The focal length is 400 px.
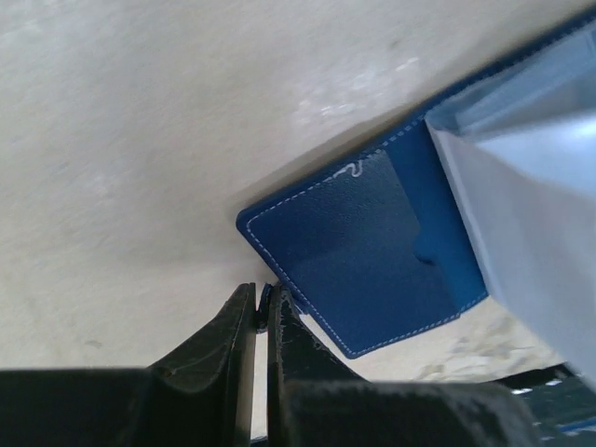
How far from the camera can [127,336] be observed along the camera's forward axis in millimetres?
178

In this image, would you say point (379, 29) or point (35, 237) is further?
point (35, 237)

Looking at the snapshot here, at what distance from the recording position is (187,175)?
0.450 ft

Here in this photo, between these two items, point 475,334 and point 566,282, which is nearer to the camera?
point 566,282

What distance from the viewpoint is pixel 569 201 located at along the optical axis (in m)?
0.10

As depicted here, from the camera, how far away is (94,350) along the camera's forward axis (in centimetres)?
18.0

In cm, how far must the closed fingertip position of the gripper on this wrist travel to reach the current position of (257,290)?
2.4

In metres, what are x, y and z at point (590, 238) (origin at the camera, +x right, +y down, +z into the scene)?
(0.070, 0.004, 0.097)

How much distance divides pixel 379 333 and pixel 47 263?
0.14 m

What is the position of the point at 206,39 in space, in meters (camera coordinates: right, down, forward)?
(-0.026, -0.053, 0.114)

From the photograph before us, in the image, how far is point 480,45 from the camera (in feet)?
0.41

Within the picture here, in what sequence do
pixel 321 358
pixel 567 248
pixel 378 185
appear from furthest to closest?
pixel 378 185 → pixel 567 248 → pixel 321 358

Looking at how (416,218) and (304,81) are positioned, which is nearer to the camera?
(304,81)

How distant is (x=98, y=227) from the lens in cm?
14.4

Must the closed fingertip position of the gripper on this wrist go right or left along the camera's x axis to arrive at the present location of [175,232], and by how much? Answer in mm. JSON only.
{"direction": "left", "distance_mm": 34}

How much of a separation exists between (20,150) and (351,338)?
0.15 metres

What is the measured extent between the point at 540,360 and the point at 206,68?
0.24m

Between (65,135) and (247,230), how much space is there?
0.218 feet

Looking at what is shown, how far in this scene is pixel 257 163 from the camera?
138 mm

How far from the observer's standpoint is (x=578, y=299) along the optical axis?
11.5 cm

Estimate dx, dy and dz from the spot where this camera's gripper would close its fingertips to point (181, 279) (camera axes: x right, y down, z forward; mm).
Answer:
(-36, -2, 15)

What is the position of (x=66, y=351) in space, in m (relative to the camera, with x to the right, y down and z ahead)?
(-0.106, 0.059, 0.178)

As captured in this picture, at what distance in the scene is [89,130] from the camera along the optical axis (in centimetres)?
12.4

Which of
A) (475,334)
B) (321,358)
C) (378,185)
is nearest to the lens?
(321,358)

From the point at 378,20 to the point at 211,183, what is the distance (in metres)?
0.07

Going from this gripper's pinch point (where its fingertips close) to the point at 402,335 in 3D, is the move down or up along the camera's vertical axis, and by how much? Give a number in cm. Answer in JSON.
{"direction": "down", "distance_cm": 2.5}

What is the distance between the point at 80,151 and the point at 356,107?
3.57 inches
